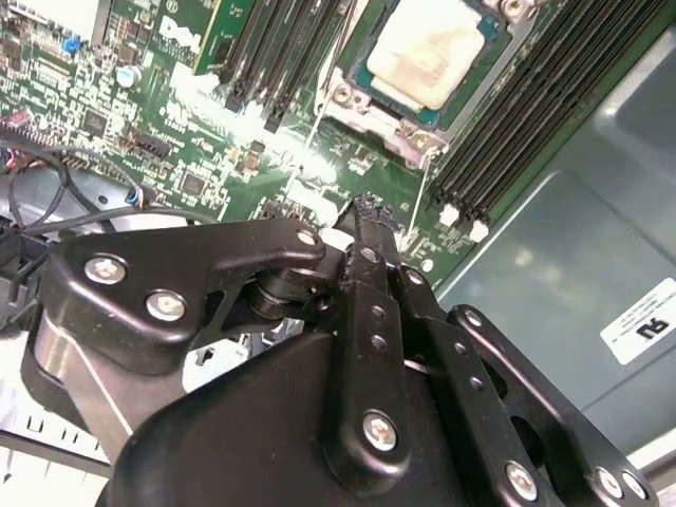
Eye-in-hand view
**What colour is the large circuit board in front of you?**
The circuit board is green.

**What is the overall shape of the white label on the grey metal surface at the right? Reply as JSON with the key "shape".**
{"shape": "rectangle"}

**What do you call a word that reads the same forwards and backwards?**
A word that reads the same in both directions is called a palindrome.

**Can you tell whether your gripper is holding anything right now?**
I can't see anything held in my gripper; its black fingers are close together over the circuit board, though their tips are hard to make out.

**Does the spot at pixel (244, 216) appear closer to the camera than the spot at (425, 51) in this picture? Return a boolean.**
false

